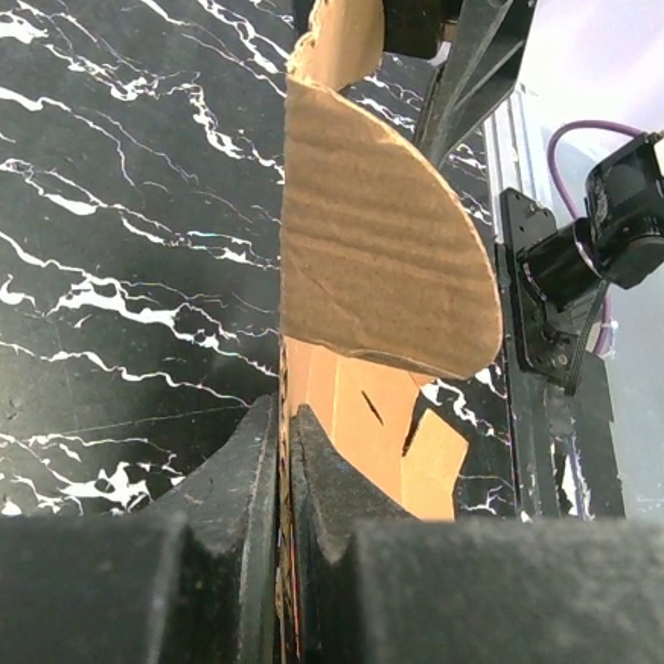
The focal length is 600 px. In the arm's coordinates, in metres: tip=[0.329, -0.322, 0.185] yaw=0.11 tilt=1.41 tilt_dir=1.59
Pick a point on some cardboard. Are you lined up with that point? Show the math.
Cardboard: at (389, 284)
Where the gripper would land, going straight down: (104, 534)
Gap right in the image ~ -0.007 m (measured in the arm's xy plane; from this camera angle, the point appears right of the landing spot)
Gap up in the image ~ 0.009 m
Image right, in the arm's axes = (cos(yaw), sin(yaw)) = (cos(0.11), sin(0.11)) = (0.994, 0.110)
Image up, in the arm's axes = (-sin(yaw), cos(yaw)) = (-0.110, 0.994)
Move = gap right * image right + gap up * image up = -0.007 * (0.994, 0.110) + 0.009 * (-0.110, 0.994) = (-0.008, 0.008) m
Goal = tip + move = (0.329, -0.322) + (-0.008, 0.008) = (0.321, -0.314) m
Distance to move = sqrt((-0.008)**2 + 0.008**2) = 0.011 m
Lined up (within 0.02 m)? 0.011 < 0.02, so yes
